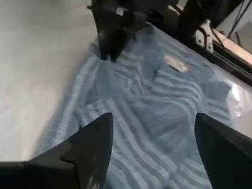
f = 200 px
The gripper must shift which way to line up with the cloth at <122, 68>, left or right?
Left
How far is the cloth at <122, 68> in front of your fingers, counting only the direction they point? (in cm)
20 cm
